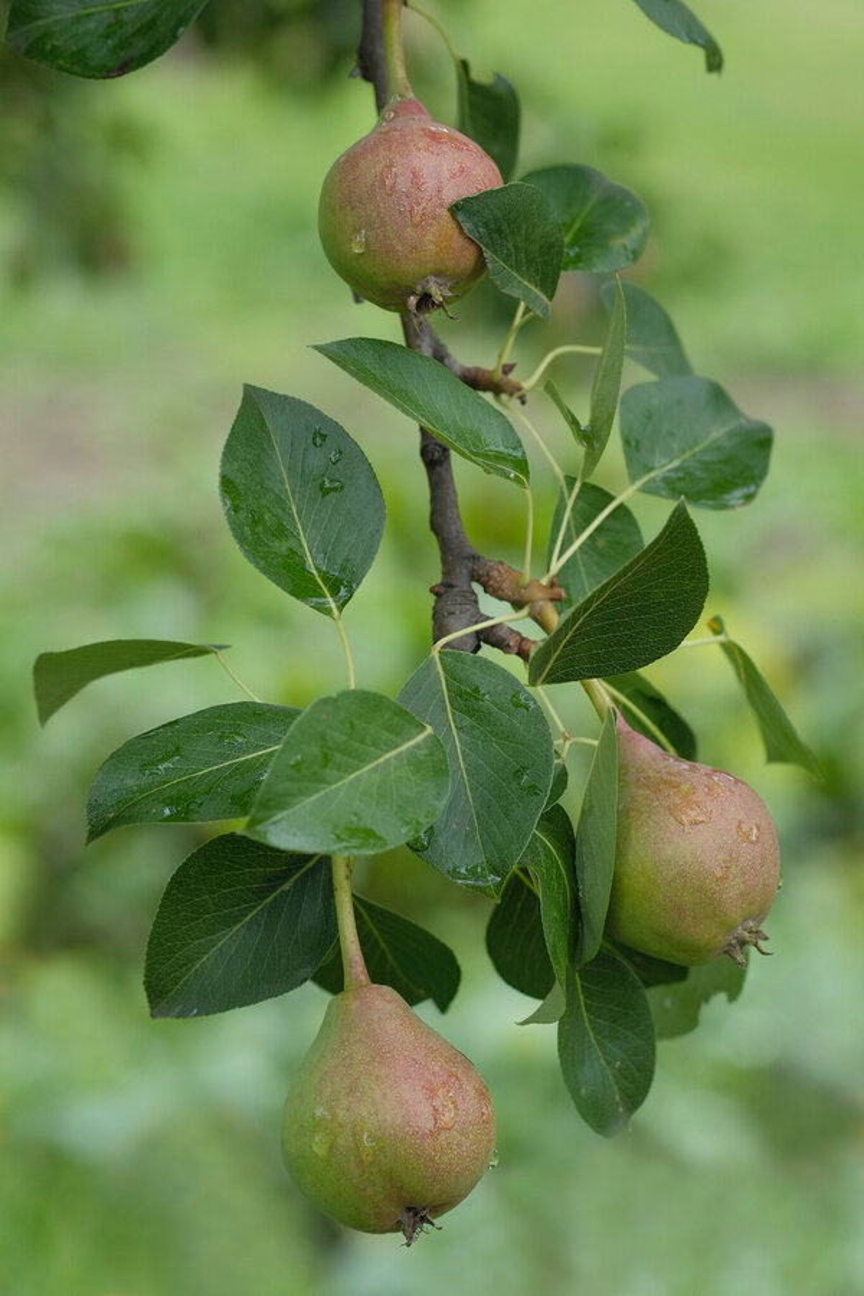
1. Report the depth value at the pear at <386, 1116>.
Approximately 0.497 m
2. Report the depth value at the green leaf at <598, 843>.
Approximately 0.525 m
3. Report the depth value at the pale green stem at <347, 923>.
Approximately 0.539 m
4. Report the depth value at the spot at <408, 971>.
Approximately 0.586 m
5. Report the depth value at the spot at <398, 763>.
Approximately 0.492 m
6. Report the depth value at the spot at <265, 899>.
Approximately 0.547 m
